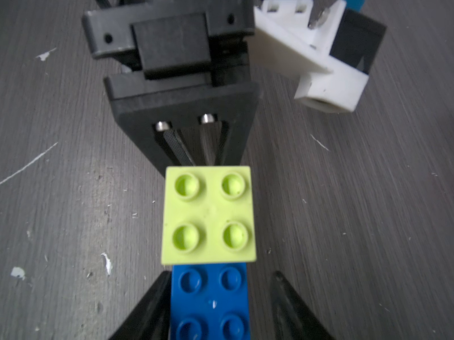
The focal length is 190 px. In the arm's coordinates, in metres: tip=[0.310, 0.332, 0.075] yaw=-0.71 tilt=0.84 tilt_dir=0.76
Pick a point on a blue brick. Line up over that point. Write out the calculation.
Blue brick: at (210, 303)
Going straight down, the gripper lands at: (227, 280)
Error right in the image ≈ -0.010 m
Error up in the image ≈ -0.005 m
Image right, in the arm's axes = (cos(yaw), sin(yaw)) = (cos(-0.71), sin(-0.71)) = (0.758, -0.652)
Image up, in the arm's axes = (-sin(yaw), cos(yaw)) = (0.652, 0.758)
Move = error right * image right + error up * image up = -0.010 * (0.758, -0.652) + (-0.005) * (0.652, 0.758) = (-0.011, 0.003) m
Goal = tip + move = (0.310, 0.332) + (-0.011, 0.003) = (0.299, 0.335) m
Length of the move = sqrt((-0.011)^2 + 0.003^2) = 0.011 m
Already lined up (within 0.02 m)? 0.011 < 0.02, so yes
